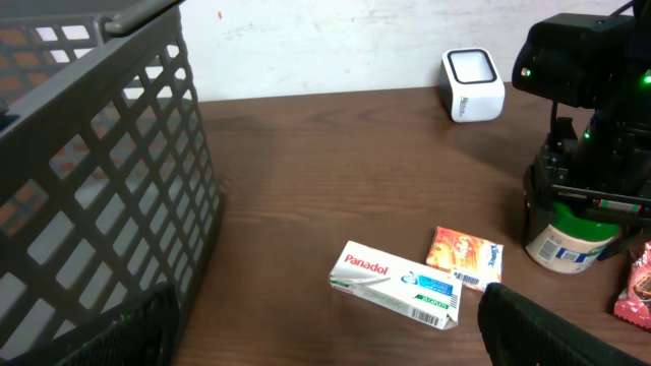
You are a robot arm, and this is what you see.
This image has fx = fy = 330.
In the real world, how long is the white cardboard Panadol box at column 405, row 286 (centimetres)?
12.6 cm
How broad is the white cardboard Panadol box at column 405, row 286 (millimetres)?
53 mm
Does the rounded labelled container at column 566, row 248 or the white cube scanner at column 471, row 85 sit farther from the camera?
the white cube scanner
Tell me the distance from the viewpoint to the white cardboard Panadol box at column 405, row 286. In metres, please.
0.331 m
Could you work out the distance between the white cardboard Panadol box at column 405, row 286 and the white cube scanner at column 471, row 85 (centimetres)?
36.7 cm
